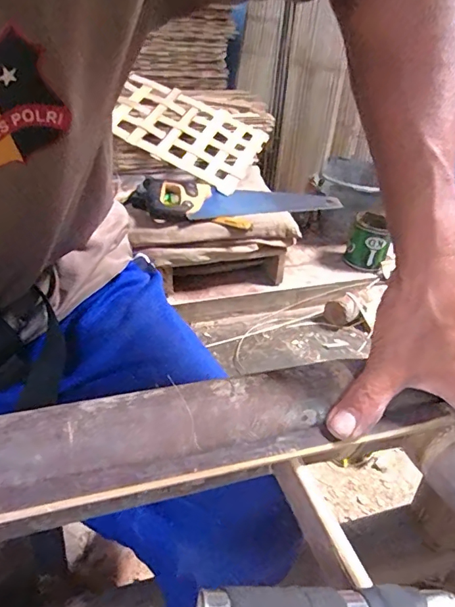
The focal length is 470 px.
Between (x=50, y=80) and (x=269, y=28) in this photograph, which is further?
(x=269, y=28)

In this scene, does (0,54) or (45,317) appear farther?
(45,317)

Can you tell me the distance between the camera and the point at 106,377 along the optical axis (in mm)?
386

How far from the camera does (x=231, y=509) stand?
33.1cm

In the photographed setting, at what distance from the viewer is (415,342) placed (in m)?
0.287

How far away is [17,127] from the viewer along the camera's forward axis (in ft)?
0.680

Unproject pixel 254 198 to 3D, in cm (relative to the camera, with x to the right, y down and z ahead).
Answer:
(5.6, -22.1, 100.2)

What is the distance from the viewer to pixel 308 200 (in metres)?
1.075

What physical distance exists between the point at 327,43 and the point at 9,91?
1.140 meters

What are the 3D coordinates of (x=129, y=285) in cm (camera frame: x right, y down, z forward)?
(-9.6, -1.7, 46.2)

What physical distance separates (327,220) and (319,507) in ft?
3.445

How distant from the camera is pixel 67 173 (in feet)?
0.803

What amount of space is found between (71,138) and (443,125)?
0.717 ft

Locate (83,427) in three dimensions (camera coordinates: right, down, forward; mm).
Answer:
(-82, 70, 262)

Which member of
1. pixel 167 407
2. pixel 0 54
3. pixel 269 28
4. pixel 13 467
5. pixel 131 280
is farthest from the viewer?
pixel 269 28

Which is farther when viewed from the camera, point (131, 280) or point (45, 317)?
point (131, 280)

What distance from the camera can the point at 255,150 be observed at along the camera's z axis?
108.1cm

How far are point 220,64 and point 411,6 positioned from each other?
1.087m

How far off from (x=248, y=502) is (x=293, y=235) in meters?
0.715

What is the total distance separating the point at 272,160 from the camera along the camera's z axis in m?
1.374

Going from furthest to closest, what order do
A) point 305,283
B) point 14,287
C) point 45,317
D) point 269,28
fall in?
point 269,28 → point 305,283 → point 45,317 → point 14,287

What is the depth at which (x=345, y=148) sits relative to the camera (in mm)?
1319

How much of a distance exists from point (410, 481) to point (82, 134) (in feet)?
2.206
